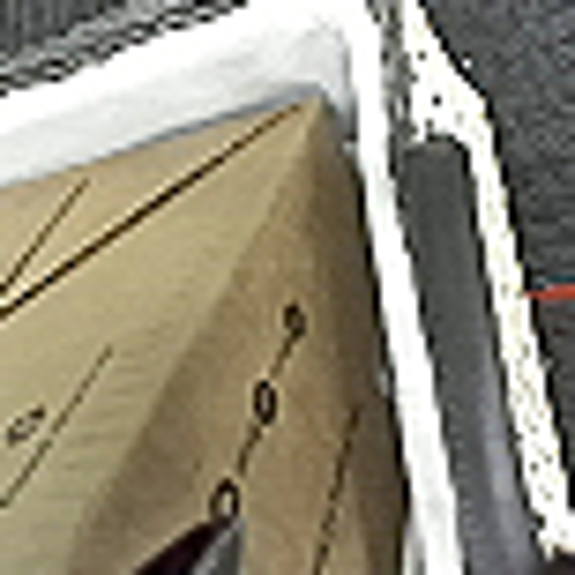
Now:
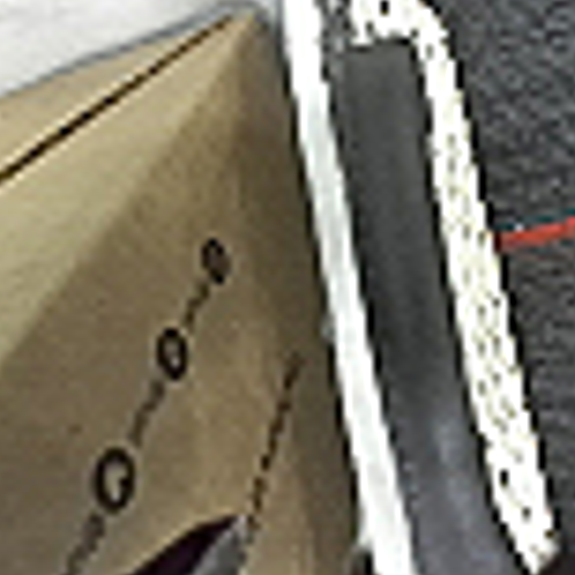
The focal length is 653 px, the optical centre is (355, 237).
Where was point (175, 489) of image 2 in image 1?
[268, 513]
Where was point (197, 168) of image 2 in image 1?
[282, 241]
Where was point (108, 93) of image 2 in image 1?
[195, 168]
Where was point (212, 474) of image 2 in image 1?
[294, 502]
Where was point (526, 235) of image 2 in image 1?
[557, 293]
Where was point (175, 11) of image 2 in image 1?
[250, 94]
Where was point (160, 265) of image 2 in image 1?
[255, 326]
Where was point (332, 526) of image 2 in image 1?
[385, 556]
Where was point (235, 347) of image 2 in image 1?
[310, 395]
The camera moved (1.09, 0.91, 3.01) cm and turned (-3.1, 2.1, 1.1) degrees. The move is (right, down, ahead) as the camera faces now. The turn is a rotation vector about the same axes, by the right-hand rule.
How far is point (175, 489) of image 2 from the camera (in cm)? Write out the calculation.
Match in image 1: (268, 513)
Lens distortion: small
With the camera's turn undone = (268, 513) rotated by (3.1, -2.1, -1.1) degrees = (251, 475)
Shift in x = 251 - 175 = 76 px
Pixels from centre = 251 - 355 = -104 px
Depth = (focal length · move right - pixels from centre · move ahead) / shift = (653 · 1.09 - (-104) · 3.01) / 76 = (711.77 - (-313.04)) / 76 = 1024.81 / 76 = 13.5 cm
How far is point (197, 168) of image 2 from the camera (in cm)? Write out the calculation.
Match in image 1: (282, 241)
Lens distortion: small
With the camera's turn undone = (282, 241) rotated by (3.1, -2.1, -1.1) degrees = (257, 207)
Shift in x = 257 - 197 = 60 px
Pixels from centre = 257 - 355 = -98 px
Depth = (focal length · move right - pixels from centre · move ahead) / shift = (653 · 1.09 - (-98) · 3.01) / 60 = (711.77 - (-294.98)) / 60 = 1006.75 / 60 = 16.8 cm
